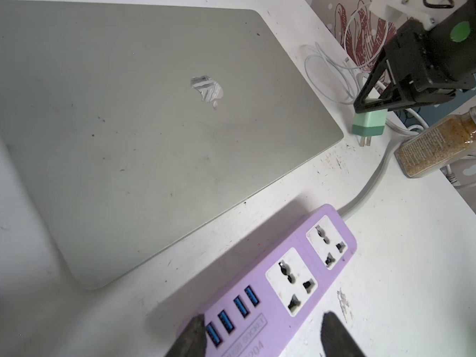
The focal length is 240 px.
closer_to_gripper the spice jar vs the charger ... the charger
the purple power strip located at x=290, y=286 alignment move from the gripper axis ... right 0.021 m; down 0.046 m
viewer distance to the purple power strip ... 0.168 m
